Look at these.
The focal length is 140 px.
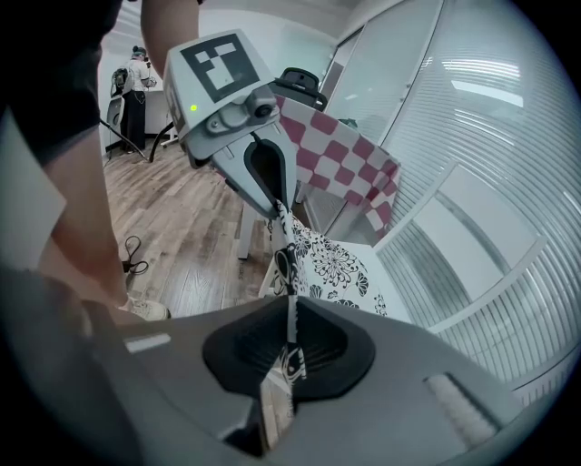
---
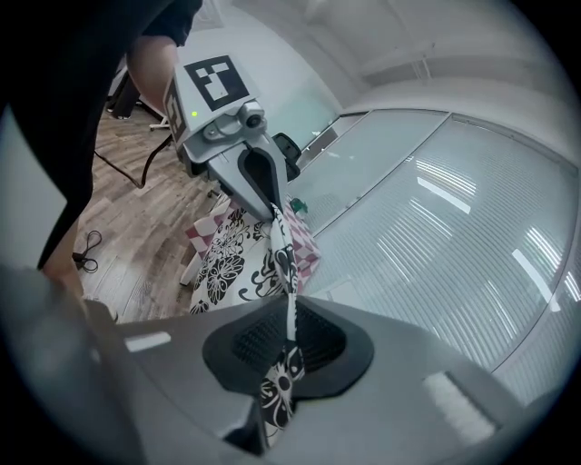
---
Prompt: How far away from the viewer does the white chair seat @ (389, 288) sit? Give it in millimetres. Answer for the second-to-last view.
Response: 353 mm.

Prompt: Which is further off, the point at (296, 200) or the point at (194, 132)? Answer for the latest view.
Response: The point at (296, 200).

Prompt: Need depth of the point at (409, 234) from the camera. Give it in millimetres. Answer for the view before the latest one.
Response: 460 mm.

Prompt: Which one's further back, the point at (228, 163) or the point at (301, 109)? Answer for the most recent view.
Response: The point at (301, 109).

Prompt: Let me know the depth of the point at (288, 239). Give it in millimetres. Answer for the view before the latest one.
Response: 135 mm.

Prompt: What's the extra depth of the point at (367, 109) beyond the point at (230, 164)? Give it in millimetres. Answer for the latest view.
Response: 1346 mm.

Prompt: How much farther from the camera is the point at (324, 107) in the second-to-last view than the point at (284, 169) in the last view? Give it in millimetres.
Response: 728 mm.

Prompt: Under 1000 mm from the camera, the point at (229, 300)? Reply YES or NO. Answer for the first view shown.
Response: YES.

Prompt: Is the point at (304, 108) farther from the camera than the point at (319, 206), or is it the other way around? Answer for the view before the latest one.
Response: The point at (319, 206).

